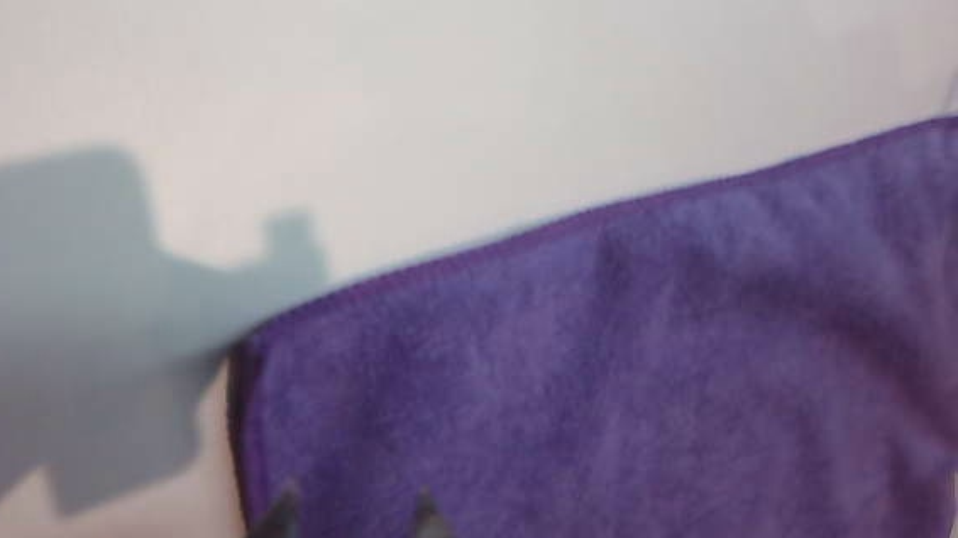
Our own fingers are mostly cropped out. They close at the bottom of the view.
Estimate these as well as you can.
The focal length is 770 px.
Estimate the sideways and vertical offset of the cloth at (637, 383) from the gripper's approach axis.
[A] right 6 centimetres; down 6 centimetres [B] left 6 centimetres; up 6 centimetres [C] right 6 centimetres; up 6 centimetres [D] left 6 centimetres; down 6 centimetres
A
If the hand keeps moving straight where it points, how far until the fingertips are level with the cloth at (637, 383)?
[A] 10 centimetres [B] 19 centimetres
A
